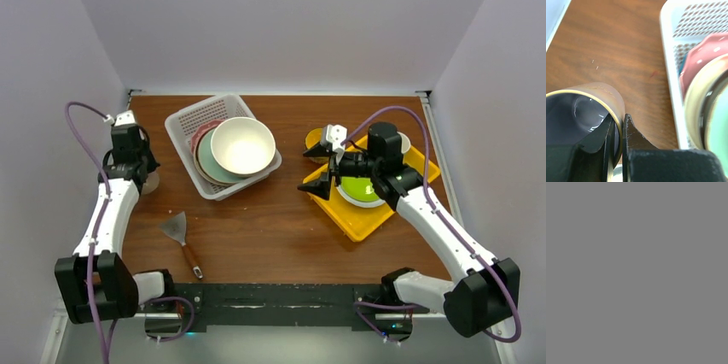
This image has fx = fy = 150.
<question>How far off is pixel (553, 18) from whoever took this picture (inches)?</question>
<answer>The range from the camera to pixel (553, 18) is 12.0 inches.</answer>
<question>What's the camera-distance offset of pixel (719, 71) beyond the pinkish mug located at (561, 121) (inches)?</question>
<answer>Depth-wise, pixel (719, 71) exceeds the pinkish mug located at (561, 121) by 4.0 inches.</answer>
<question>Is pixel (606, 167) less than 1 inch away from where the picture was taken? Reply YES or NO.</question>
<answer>NO</answer>
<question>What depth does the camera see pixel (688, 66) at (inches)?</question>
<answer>As far as I can tell, pixel (688, 66) is 11.3 inches from the camera.</answer>
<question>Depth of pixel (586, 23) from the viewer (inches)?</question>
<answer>Along the camera's viewing axis, pixel (586, 23) is 12.6 inches out.</answer>
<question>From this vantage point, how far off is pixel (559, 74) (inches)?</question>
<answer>The z-distance from the camera to pixel (559, 74) is 12.0 inches.</answer>
